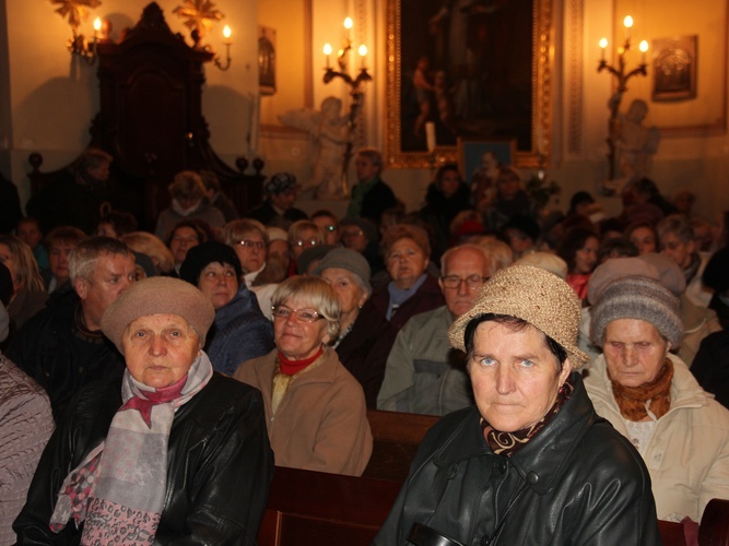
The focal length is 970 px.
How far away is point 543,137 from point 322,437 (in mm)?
14446

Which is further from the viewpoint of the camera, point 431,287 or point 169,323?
point 431,287

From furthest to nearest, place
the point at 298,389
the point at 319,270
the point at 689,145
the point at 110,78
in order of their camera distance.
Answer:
1. the point at 689,145
2. the point at 110,78
3. the point at 319,270
4. the point at 298,389

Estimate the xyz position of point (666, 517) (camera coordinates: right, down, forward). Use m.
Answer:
(1.06, 0.86, 3.40)

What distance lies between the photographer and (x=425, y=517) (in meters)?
2.56

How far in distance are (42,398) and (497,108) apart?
48.9 ft

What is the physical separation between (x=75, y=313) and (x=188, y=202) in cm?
444

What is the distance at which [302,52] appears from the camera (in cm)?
1681

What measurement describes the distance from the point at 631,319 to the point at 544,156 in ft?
46.6

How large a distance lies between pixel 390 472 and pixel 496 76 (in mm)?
14225

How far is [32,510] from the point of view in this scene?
10.5 ft

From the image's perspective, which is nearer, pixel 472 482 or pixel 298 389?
pixel 472 482

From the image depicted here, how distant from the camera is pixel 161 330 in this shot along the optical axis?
3328 millimetres

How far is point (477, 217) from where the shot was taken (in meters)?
9.82

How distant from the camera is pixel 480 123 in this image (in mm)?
17639

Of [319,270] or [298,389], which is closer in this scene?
[298,389]

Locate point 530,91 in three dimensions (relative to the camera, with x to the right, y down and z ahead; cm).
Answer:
(302, -331, 1763)

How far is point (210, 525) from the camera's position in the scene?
3.03 metres

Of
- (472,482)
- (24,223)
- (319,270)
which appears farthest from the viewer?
(24,223)

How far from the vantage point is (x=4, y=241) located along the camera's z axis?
6184 millimetres

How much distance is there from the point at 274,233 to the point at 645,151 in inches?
426

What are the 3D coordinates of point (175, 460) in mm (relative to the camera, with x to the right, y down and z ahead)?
(-616, 611, 3167)

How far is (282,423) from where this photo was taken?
4.07 meters
